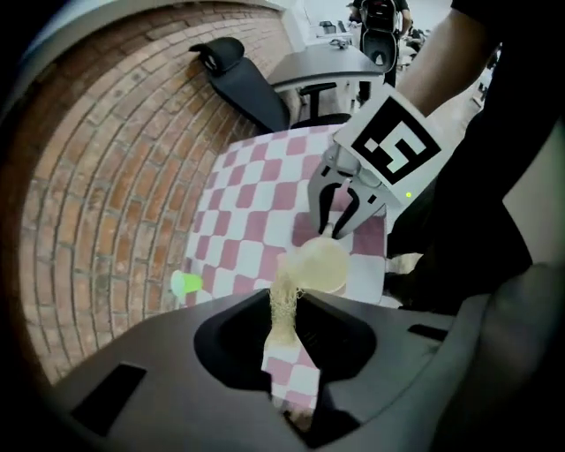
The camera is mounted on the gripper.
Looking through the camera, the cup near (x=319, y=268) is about 0.19 m away.
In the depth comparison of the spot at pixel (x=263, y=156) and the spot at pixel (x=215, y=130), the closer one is the spot at pixel (x=263, y=156).
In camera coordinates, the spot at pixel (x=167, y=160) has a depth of 0.35 m.
